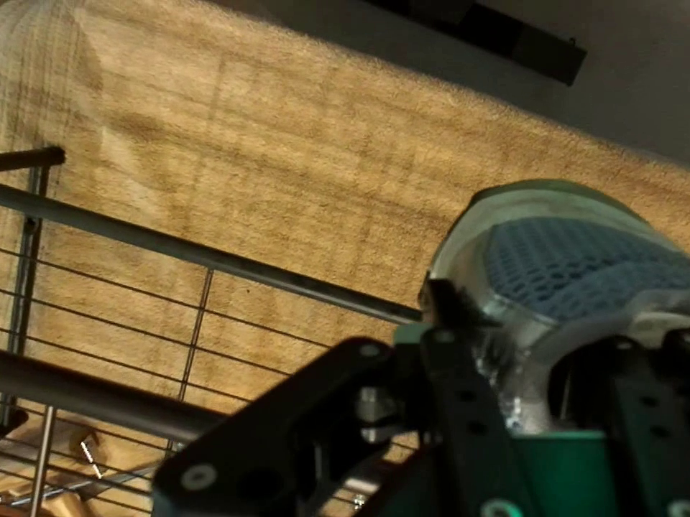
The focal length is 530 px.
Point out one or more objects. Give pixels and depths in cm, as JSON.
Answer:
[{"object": "tan terry-cloth towel", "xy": [305, 144], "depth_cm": 48.1}]

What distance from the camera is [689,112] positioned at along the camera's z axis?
1.05 m

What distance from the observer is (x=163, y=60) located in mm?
477

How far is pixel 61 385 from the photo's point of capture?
0.633 feet

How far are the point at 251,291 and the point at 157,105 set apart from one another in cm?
19.1

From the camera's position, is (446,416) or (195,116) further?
(195,116)

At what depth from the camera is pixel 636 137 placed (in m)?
1.08

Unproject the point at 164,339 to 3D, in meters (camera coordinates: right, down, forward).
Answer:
(-0.181, 0.081, 0.538)

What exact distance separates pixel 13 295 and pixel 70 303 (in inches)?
1.96

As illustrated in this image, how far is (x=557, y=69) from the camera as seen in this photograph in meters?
1.07

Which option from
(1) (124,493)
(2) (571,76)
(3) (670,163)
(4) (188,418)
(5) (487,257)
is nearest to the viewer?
(5) (487,257)

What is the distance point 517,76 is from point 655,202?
74.6 cm

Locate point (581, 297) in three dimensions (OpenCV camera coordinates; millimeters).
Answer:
(57, 10, 126)

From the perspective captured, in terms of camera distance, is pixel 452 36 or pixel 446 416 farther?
pixel 452 36

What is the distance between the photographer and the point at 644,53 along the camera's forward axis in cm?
104.5

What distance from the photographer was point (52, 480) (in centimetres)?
57.2

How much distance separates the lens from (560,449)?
91 mm

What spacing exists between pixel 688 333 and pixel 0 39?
0.58 meters
